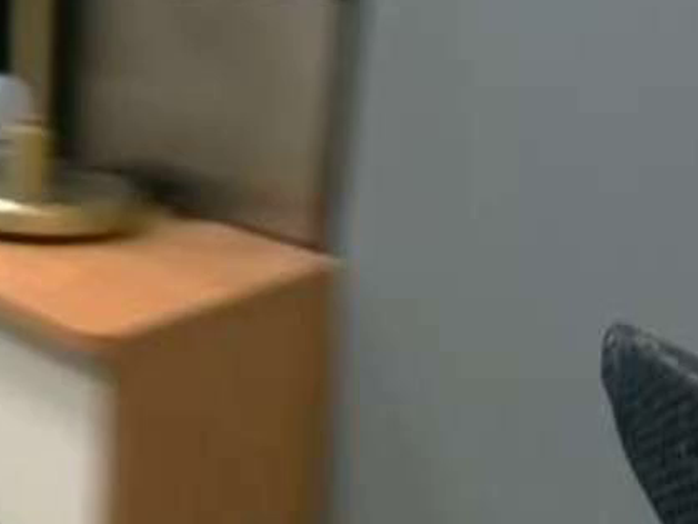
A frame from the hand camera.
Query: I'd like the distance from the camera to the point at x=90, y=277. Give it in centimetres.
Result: 60.0 centimetres
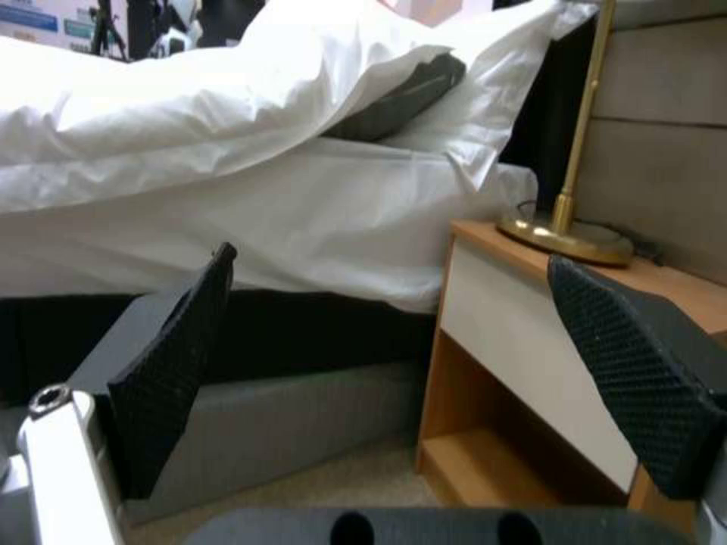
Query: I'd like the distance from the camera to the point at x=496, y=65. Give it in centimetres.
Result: 74.8 centimetres
